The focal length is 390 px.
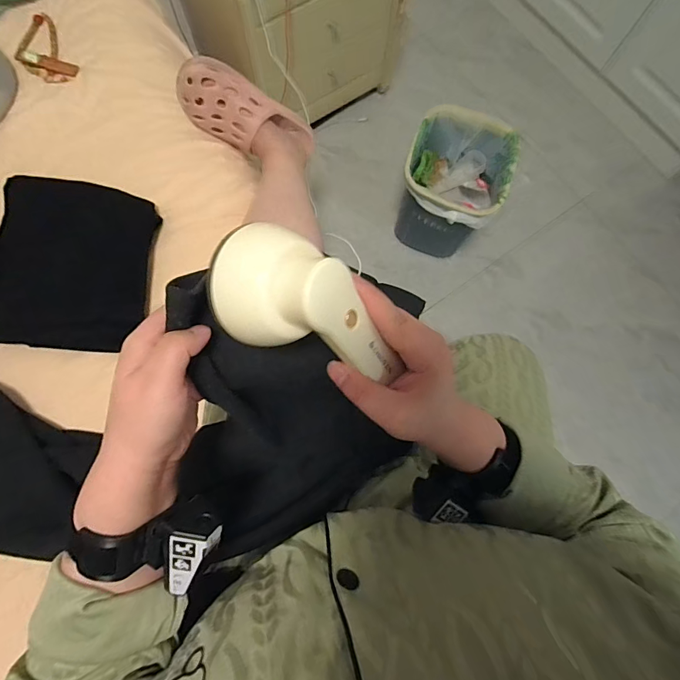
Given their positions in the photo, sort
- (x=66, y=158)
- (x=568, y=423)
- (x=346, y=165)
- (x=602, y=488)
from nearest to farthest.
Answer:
1. (x=602, y=488)
2. (x=66, y=158)
3. (x=568, y=423)
4. (x=346, y=165)

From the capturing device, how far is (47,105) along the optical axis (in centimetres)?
72.1

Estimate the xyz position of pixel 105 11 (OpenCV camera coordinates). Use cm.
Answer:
(-47.5, -66.7, 79.1)

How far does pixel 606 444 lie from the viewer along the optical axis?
104.8 cm

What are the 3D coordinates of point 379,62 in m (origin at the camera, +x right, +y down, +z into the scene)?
(0.121, -0.849, 1.194)

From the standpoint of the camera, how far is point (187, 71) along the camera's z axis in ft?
2.12

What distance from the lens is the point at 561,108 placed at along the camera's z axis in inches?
53.36

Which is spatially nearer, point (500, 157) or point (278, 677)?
point (278, 677)

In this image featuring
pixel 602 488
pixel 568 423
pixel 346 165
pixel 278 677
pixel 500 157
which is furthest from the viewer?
pixel 346 165

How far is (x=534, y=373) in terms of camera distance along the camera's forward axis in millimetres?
592

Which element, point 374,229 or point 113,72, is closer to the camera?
point 113,72

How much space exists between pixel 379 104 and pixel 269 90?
485 millimetres

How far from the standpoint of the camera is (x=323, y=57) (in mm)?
1036

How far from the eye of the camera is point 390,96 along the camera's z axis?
1314 mm

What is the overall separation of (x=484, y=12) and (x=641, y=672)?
73.63 inches

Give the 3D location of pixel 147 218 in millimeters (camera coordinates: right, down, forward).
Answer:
(-323, -203, 653)

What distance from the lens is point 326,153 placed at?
1.24 meters

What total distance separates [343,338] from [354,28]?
1.13m

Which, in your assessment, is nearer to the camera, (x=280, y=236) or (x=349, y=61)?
(x=280, y=236)

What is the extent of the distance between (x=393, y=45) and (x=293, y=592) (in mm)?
1415

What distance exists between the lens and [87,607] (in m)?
0.25

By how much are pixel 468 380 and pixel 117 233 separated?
2.001 ft

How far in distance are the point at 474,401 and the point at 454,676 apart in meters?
0.37
